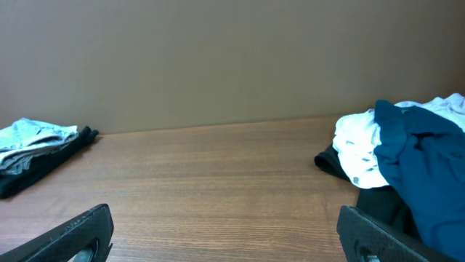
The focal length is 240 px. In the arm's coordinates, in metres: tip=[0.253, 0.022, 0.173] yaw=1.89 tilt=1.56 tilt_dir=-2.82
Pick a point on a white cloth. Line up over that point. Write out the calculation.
White cloth: at (356, 141)
Spot straight below the gripper: below the picture
Gap right in the picture ≈ 0.209 m
Gap up in the picture ≈ 0.309 m
Picture right, in the arm's axes = (cos(yaw), sin(yaw)) = (cos(1.89), sin(1.89)) = (-0.314, 0.949)
Picture up, in the arm's axes = (-sin(yaw), cos(yaw)) = (-0.949, -0.314)
Move = gap right × picture right + gap up × picture up = 0.209 × (-0.314, 0.949) + 0.309 × (-0.949, -0.314) = (-0.359, 0.101) m
Target = tip + move = (0.253, 0.022) + (-0.359, 0.101) = (-0.106, 0.123) m
Distance to move = √((-0.359)² + 0.101²) = 0.373 m
Already lined up (within 0.02 m)? 0.373 ≥ 0.02, so no
